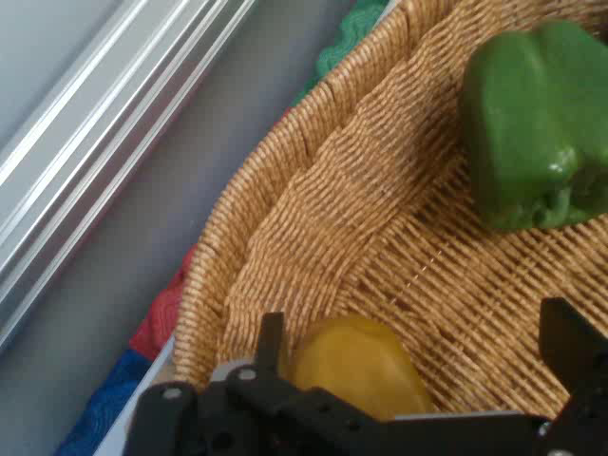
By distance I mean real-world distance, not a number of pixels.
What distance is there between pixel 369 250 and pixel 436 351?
0.175ft

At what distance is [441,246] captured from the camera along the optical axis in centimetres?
26.5

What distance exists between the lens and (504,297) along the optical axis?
0.834ft

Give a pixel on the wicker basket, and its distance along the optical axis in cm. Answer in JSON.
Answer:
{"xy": [285, 218], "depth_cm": 24.4}

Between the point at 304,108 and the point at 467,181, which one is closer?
the point at 304,108

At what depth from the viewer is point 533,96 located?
8.78 inches

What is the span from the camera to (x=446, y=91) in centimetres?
26.8

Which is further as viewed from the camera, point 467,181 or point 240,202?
point 467,181

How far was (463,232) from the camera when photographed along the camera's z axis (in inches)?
10.48

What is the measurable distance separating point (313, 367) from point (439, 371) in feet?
0.240

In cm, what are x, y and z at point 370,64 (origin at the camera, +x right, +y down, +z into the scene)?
(2.8, -6.9, 24.3)

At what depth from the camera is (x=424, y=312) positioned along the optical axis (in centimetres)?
25.6

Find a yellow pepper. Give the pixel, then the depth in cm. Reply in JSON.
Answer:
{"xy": [357, 371], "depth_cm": 19.6}

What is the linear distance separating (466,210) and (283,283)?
0.306ft

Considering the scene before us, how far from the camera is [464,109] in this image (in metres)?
0.244

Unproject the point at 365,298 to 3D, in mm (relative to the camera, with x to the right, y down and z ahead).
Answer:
(28, 33, 261)

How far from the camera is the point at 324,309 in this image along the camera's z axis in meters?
0.257

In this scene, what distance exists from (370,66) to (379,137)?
3.2cm
